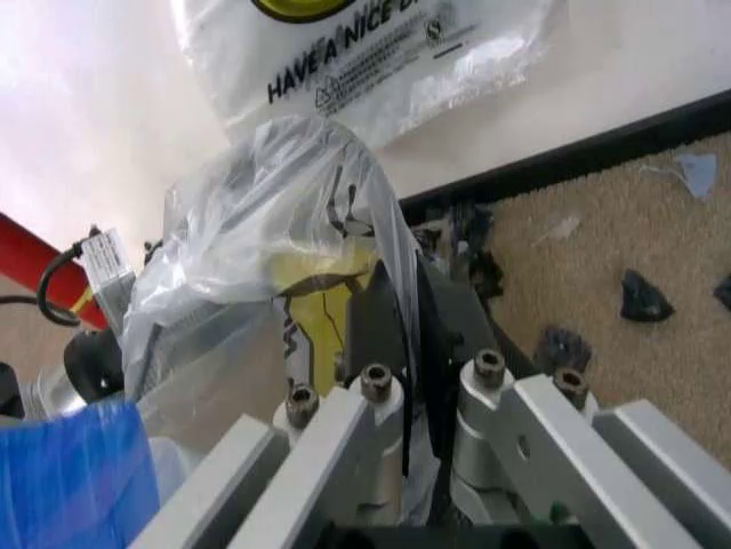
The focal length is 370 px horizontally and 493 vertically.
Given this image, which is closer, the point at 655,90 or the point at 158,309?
the point at 158,309

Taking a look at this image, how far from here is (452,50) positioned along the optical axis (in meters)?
0.385

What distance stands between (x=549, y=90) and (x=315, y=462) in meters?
0.496

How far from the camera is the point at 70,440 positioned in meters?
0.153

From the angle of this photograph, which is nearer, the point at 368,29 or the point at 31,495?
the point at 31,495

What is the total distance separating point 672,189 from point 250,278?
553 mm

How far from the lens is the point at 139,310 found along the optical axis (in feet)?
0.692

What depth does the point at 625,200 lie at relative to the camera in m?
0.497

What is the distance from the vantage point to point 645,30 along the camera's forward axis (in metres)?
0.395

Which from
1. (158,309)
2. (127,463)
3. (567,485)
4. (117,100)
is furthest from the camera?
(117,100)

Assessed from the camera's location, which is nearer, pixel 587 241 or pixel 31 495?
pixel 31 495

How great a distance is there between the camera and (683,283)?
0.433 meters

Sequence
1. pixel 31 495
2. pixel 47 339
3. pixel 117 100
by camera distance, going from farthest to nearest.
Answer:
1. pixel 47 339
2. pixel 117 100
3. pixel 31 495

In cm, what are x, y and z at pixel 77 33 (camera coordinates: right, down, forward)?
(-34.5, -22.5, 44.9)

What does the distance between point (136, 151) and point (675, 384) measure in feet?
2.461

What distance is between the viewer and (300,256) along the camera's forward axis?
158 mm

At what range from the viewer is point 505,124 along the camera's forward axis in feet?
1.606

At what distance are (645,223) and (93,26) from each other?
0.712 meters

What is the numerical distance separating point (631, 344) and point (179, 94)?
614mm

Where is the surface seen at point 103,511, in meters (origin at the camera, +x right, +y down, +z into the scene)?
(-0.106, 0.071, 0.152)

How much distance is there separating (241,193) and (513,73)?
0.324m

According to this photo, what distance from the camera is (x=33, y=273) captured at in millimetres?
789

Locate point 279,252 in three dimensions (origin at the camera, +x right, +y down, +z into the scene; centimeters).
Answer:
(-3.6, -0.9, 16.3)
